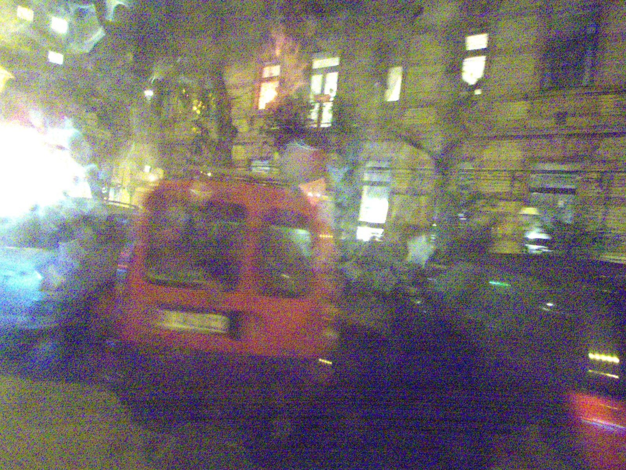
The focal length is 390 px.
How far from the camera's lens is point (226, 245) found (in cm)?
248

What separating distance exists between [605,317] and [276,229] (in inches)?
69.3

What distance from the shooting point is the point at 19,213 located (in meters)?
3.86

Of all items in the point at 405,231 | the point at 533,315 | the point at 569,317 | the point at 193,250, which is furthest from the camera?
the point at 405,231

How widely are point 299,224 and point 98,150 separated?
12.8 meters

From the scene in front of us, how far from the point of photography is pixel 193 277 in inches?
123

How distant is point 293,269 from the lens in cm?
313

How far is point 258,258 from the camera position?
8.14 ft

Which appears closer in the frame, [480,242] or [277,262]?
[277,262]

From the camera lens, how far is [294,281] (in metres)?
2.95

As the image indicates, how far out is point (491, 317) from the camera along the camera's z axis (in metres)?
2.45

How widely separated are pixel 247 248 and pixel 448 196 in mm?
6487

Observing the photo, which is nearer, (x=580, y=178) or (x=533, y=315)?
(x=533, y=315)

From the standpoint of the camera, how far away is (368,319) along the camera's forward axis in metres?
7.06

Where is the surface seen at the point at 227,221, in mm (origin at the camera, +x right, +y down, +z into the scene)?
(-558, -84, 2509)

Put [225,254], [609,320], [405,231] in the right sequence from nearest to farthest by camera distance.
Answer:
[609,320] → [225,254] → [405,231]

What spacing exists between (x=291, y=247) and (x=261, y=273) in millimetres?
257

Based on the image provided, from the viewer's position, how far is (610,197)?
29.7 feet

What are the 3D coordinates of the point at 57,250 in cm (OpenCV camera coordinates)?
(-249, 14, 373)

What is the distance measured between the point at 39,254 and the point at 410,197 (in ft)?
32.0

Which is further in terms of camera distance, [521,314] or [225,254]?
[225,254]

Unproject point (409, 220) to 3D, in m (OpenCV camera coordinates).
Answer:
(2.89, -0.41, 11.55)

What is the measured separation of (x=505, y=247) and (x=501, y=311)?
8.79 metres
